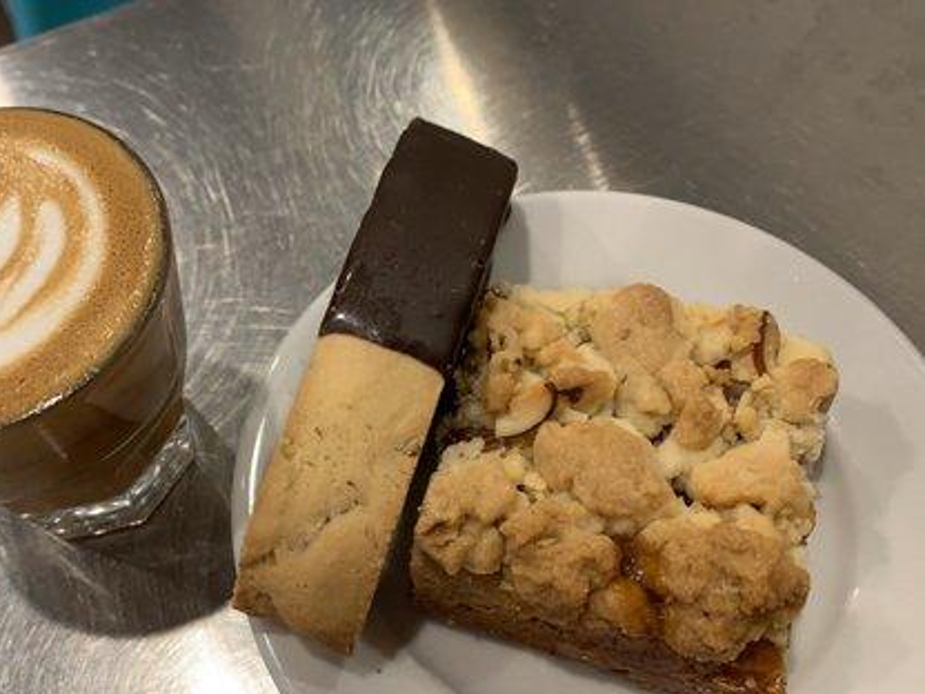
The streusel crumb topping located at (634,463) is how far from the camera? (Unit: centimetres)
About 33.8 centimetres

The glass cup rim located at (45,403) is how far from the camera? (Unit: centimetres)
About 31.6 centimetres

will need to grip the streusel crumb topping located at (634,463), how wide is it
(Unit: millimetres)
About 77 millimetres

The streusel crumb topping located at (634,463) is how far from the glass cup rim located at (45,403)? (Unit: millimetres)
About 119 millimetres

